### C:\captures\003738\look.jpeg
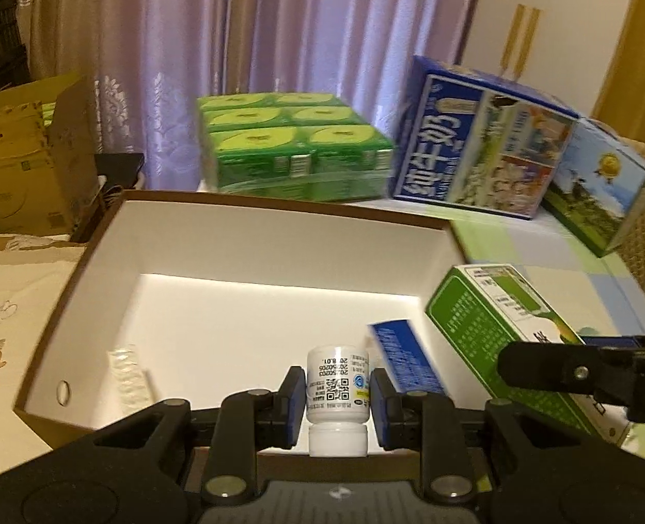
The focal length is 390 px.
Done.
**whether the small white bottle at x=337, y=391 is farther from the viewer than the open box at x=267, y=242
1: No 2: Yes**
1

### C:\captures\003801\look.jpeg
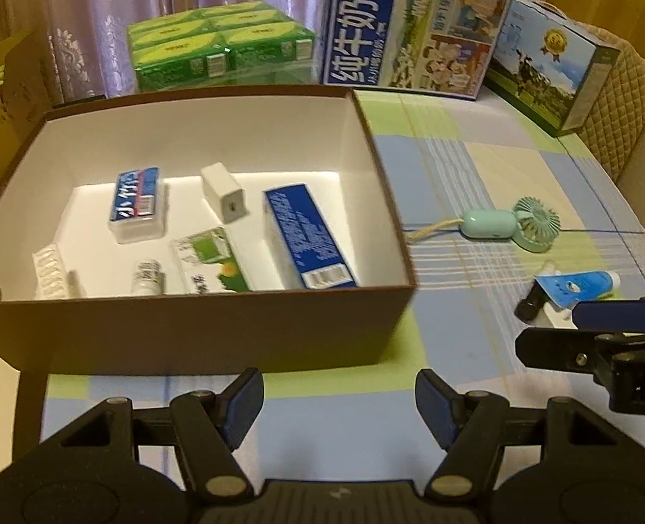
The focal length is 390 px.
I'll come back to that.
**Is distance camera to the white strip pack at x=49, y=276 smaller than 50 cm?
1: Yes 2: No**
1

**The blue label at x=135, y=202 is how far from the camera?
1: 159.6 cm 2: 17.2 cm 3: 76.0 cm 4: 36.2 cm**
4

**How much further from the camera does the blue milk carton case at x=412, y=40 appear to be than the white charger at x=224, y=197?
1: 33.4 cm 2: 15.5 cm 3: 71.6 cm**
2

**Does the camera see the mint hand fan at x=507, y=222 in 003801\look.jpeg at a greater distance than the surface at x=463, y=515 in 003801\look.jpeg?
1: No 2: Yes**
2

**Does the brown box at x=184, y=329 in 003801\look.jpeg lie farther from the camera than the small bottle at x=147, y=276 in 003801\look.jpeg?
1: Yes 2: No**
2

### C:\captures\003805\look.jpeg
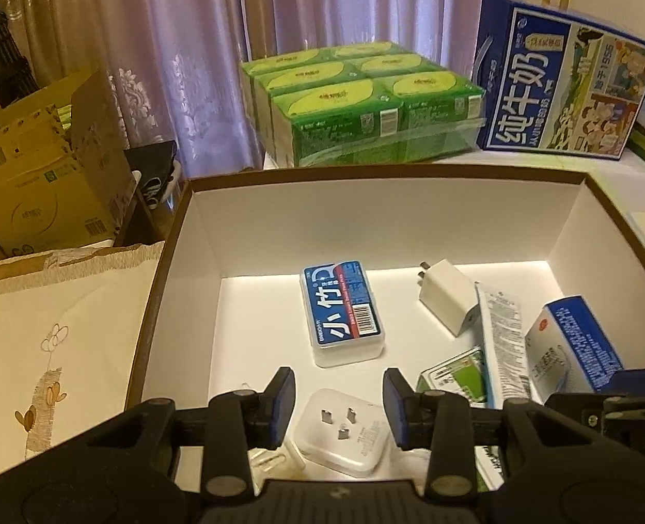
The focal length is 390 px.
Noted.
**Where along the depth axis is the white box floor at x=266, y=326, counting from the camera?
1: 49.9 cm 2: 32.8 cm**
2

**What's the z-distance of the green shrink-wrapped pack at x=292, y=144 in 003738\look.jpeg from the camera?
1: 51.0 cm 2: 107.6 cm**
1

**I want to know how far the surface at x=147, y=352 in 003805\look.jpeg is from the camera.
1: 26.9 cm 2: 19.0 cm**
2

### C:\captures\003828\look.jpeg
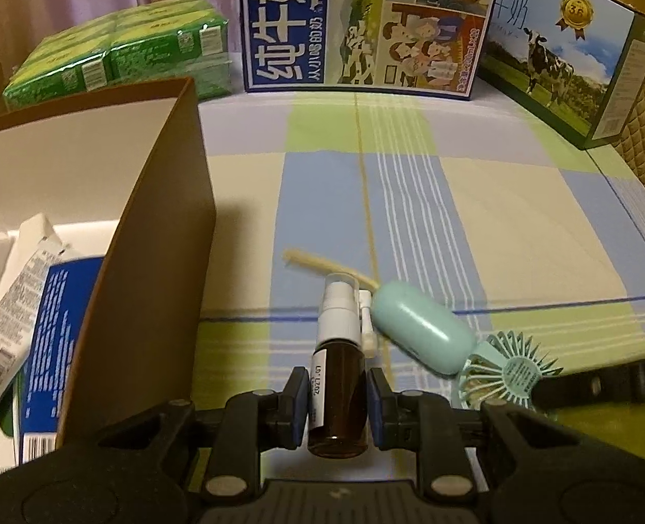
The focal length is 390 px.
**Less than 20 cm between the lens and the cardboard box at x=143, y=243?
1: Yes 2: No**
1

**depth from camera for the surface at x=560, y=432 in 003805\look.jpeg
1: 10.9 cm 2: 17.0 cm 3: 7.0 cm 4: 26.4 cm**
3

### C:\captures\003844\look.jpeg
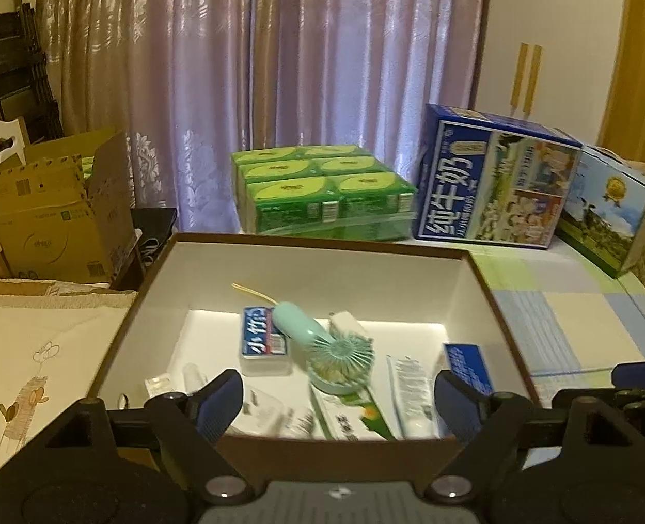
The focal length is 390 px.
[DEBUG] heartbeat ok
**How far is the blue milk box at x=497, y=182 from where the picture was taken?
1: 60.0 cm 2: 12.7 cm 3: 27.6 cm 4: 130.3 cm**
1

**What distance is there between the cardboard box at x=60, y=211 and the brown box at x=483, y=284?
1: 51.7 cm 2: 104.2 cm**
2

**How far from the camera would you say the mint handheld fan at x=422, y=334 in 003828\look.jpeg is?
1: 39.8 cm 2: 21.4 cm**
2

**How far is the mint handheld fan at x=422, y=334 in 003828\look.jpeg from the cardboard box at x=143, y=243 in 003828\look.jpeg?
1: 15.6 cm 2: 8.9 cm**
1

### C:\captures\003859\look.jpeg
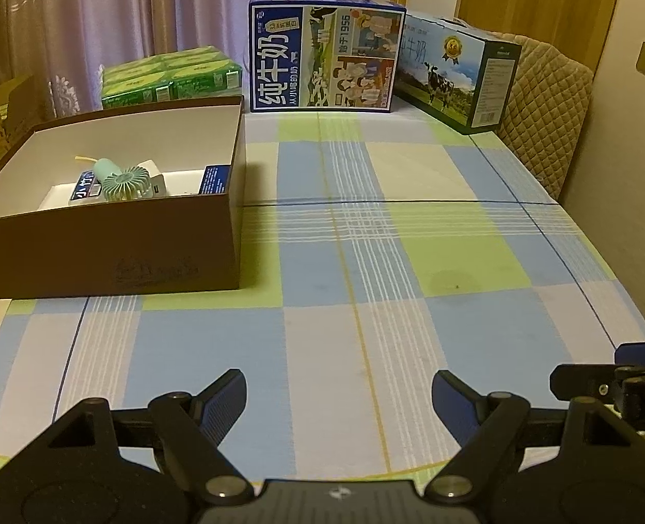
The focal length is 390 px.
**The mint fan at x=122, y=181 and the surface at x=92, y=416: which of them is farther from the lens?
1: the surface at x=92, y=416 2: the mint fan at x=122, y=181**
2

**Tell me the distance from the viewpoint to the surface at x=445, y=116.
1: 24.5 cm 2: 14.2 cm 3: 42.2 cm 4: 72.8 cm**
4

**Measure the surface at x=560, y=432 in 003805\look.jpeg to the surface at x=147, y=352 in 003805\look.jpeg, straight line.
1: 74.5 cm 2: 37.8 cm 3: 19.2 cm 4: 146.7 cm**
3

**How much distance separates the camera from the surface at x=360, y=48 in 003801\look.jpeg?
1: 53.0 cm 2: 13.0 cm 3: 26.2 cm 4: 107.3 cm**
1

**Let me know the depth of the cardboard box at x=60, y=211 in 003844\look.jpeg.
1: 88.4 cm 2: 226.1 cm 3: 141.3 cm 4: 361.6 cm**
1

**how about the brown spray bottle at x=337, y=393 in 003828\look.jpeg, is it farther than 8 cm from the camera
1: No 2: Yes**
2

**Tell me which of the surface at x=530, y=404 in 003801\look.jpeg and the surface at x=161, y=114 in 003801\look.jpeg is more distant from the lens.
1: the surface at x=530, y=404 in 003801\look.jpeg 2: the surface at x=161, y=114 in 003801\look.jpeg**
2

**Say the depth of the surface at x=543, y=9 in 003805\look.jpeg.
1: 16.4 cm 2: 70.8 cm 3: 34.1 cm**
3

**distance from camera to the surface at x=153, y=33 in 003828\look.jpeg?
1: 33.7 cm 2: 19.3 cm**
1

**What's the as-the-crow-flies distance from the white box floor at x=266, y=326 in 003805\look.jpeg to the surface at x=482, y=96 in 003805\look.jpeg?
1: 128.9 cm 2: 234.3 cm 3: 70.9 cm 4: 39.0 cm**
4

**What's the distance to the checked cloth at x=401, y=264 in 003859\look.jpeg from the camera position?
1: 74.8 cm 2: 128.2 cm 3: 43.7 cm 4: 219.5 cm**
3

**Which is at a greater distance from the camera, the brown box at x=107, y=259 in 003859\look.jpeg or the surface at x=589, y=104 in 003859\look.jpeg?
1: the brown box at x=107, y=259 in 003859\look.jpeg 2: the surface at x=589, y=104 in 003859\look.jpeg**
2

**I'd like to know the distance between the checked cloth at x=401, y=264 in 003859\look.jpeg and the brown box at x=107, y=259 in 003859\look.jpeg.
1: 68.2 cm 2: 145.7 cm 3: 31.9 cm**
3

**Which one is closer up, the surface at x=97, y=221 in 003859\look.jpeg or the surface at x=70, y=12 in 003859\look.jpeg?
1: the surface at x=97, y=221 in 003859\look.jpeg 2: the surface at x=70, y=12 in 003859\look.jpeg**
1

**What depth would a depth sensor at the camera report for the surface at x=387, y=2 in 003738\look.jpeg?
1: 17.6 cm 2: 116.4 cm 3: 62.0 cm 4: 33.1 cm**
2

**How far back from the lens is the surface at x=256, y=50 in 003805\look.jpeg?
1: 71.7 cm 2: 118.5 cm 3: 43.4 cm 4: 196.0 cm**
2

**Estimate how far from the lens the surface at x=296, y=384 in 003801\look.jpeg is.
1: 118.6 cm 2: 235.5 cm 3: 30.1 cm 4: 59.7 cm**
3

